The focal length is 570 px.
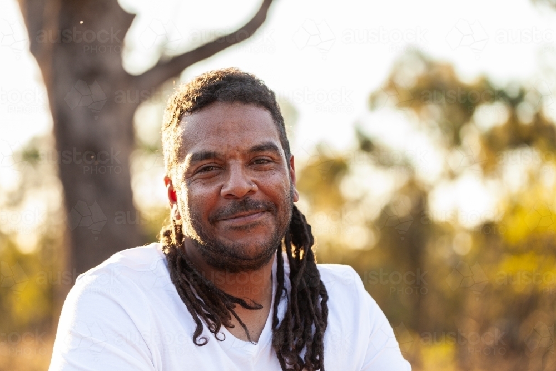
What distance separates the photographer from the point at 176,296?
2330mm

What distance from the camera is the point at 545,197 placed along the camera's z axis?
6141 millimetres

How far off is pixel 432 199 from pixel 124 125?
812cm

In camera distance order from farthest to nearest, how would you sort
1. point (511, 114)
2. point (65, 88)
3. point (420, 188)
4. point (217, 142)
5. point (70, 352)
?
1. point (420, 188)
2. point (511, 114)
3. point (65, 88)
4. point (217, 142)
5. point (70, 352)

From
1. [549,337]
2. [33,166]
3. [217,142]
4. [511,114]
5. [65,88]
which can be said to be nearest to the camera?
[217,142]

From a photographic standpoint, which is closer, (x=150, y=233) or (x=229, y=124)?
(x=229, y=124)

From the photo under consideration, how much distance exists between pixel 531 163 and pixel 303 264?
5.45 m

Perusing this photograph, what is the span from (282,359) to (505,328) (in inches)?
203

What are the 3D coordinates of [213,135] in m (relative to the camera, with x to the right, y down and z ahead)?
(-0.27, -0.21, 2.40)

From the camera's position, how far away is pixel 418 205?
1248 centimetres

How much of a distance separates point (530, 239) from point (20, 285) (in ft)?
40.3

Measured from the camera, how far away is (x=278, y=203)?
2.42 m

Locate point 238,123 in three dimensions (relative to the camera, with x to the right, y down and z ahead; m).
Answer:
(-0.17, -0.27, 2.44)

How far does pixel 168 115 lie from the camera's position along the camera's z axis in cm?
273

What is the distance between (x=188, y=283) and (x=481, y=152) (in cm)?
834

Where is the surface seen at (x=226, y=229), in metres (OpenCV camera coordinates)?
(-0.21, 0.18, 2.32)

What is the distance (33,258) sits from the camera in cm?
1574

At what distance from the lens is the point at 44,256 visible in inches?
635

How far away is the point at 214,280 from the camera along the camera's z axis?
2479mm

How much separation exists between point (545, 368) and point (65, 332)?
5.42 meters

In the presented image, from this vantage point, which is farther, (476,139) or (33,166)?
(33,166)

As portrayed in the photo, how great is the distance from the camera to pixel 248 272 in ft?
8.18

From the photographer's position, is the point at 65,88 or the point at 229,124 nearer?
the point at 229,124
